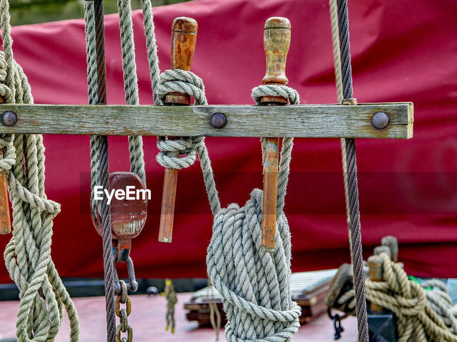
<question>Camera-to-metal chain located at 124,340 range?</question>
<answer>1.44 m</answer>
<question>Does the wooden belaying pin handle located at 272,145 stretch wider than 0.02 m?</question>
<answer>Yes</answer>
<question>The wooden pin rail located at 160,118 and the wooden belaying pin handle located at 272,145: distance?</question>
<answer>0.19 m</answer>
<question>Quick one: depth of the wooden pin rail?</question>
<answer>1.35 m</answer>
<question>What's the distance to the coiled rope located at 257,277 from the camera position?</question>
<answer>1.39 m</answer>
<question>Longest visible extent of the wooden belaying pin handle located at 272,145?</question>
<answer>0.38 m</answer>
